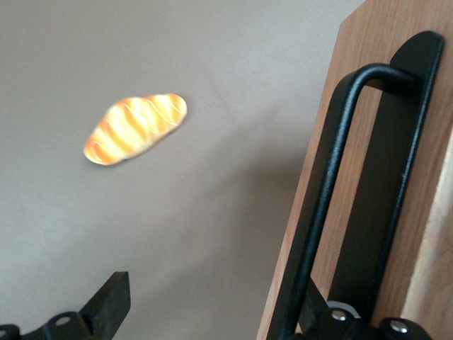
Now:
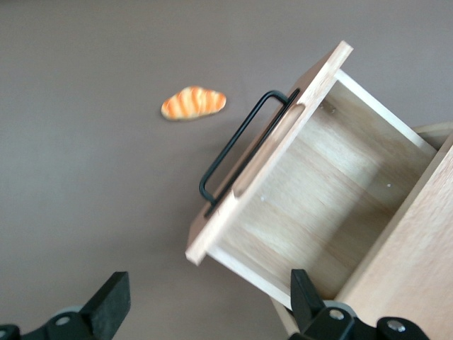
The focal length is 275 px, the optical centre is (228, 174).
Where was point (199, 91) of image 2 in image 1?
[136, 104]
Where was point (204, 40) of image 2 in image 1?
[113, 16]
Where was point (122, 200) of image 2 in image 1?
hidden
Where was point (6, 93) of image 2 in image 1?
out of view
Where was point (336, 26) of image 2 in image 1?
out of view
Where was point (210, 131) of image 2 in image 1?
[179, 158]
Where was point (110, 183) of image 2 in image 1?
[56, 299]
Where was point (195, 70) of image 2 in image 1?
[118, 71]
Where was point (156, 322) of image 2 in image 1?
out of view
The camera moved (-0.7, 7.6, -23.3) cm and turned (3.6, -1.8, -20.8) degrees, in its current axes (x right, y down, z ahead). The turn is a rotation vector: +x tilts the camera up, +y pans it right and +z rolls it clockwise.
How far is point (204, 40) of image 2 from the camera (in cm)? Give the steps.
Match in image 1: (113, 16)
Lens distortion: small
With the camera's turn undone = (113, 16) rotated by (-3.6, 1.8, 20.8) degrees = (184, 12)
Shift in y = 12 - 40 = -28 px
Pixels from centre = 12 - 174 = -162 px
Depth = (focal length * move down - pixels from centre * move ahead) / shift = (275 * 7.6 - (-162) * (-23.3)) / (-28) = (2090 - 3774.6) / (-28) = -1684.6 / (-28) = 60.2 cm
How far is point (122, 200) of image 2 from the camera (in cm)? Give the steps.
Match in image 1: hidden, so can't triangulate
Depth by eye: about 58.9 cm
